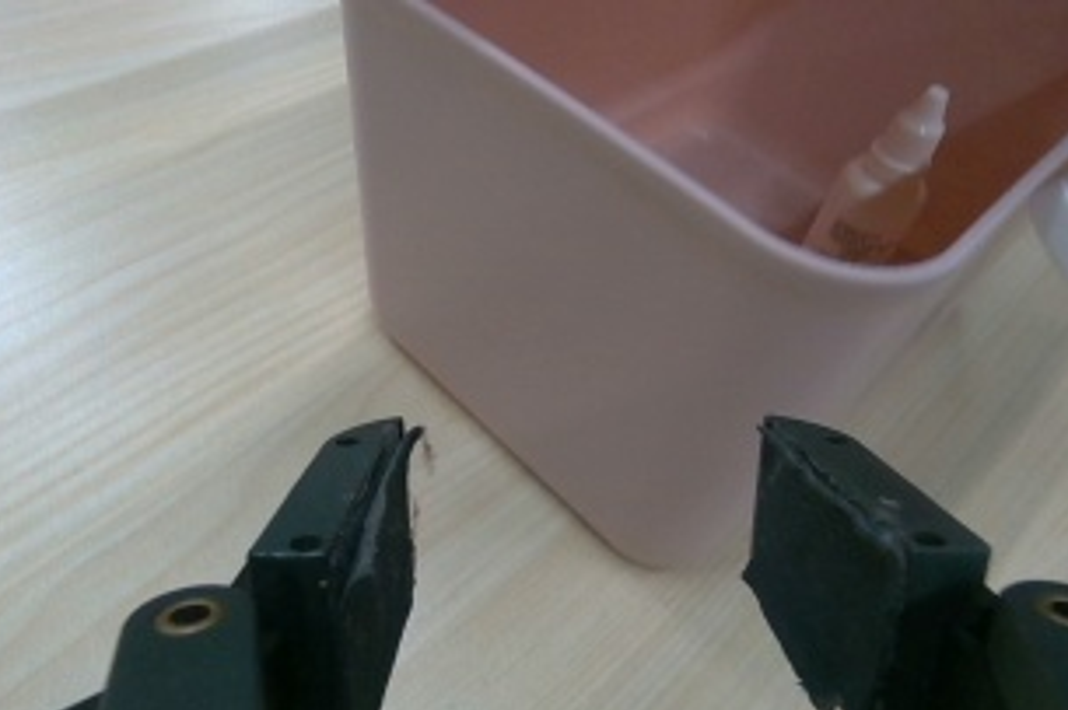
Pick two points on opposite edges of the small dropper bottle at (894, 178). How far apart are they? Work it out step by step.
Real span ≈ 2.6 cm
Opposite edges: (860, 158), (926, 197)
Span in pixels = sqrt((926 - 860)^2 + (197 - 158)^2) = 77 px
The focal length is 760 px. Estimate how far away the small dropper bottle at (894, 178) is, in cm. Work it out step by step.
Distance = focal length * real span / span in pixels = 760 * 2.6 / 77 = 25.7 cm
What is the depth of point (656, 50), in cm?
32.7
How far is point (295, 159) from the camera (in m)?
0.32
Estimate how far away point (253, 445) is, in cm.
23.6
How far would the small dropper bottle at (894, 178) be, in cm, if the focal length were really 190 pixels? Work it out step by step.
Distance = focal length * real span / span in pixels = 190 * 2.6 / 77 = 6.4 cm
